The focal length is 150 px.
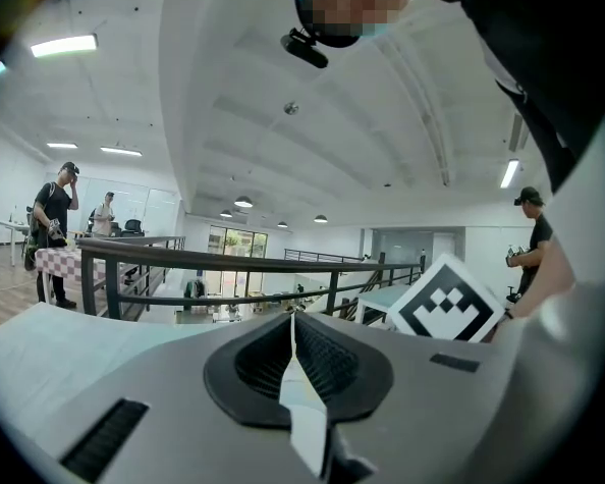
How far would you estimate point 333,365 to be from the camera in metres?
0.07

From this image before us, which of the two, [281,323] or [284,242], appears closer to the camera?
[281,323]

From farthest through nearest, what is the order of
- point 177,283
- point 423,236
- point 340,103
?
point 423,236 > point 177,283 > point 340,103

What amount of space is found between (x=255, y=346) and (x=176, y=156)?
2.49m

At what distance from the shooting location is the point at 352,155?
3361 mm

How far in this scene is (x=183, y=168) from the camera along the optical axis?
189.5 cm

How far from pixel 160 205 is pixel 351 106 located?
4.90 metres

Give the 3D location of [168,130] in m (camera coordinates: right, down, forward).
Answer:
(-1.345, -1.140, 1.011)

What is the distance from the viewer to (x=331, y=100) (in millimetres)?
1936

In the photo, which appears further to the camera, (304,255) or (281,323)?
(304,255)

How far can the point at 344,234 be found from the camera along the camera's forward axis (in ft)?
18.99

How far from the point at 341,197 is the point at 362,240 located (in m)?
1.84

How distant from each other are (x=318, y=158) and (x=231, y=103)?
234.0cm

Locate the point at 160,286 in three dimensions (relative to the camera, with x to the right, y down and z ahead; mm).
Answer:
(-2381, 772, 1927)

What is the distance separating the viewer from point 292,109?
155.8 centimetres

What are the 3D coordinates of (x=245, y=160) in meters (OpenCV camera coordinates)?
(-1.479, -2.172, 3.603)

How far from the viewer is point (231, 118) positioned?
2290 millimetres

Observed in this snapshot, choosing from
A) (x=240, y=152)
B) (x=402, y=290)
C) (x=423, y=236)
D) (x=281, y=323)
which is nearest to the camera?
(x=281, y=323)

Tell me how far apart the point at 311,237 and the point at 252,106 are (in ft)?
15.62

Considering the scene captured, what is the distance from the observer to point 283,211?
6166mm

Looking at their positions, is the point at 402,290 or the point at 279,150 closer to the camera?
the point at 402,290

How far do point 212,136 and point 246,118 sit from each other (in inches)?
38.25

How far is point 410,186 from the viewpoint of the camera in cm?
425.1
